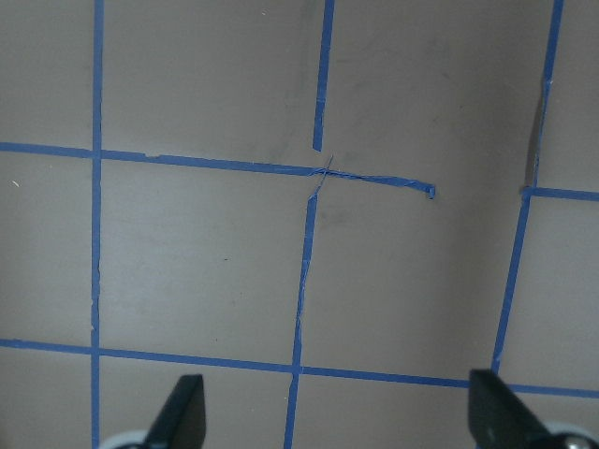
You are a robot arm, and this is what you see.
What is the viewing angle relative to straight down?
10°
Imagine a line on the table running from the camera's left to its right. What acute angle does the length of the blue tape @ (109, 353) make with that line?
5°
